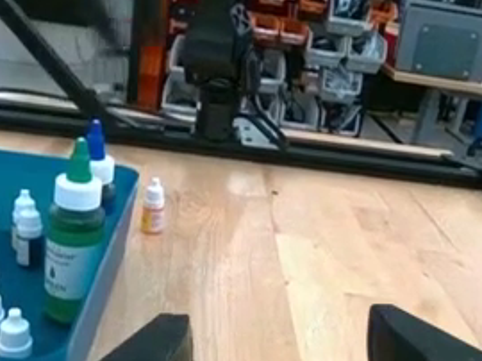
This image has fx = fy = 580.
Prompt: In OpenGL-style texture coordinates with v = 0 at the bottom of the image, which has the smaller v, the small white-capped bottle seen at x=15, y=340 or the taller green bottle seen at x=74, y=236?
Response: the small white-capped bottle

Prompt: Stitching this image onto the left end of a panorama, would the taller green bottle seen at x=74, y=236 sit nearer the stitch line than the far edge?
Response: no

